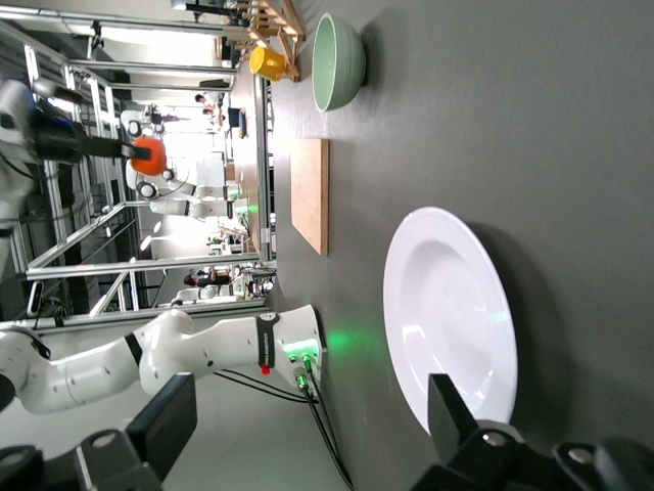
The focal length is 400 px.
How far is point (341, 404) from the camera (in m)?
0.797
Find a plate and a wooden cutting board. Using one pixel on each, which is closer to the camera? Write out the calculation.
Plate: pixel (448, 321), depth ~ 38.7 cm
Wooden cutting board: pixel (310, 152), depth ~ 86.7 cm
Depths: 38.7 < 86.7
Answer: plate
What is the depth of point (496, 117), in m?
0.316
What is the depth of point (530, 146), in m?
0.283
